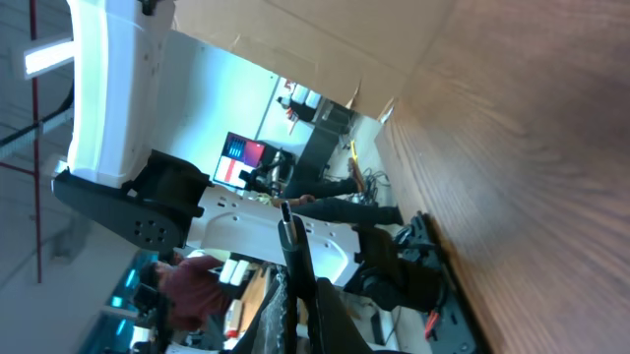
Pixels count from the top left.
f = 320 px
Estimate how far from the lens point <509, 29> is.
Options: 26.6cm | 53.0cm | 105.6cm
53.0cm
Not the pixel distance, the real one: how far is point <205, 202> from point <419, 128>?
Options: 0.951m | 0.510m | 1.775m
0.510m
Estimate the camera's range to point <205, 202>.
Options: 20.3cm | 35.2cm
35.2cm
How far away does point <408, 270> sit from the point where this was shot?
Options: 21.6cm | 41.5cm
41.5cm
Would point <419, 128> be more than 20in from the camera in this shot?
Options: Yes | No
Yes
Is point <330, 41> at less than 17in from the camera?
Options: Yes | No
No
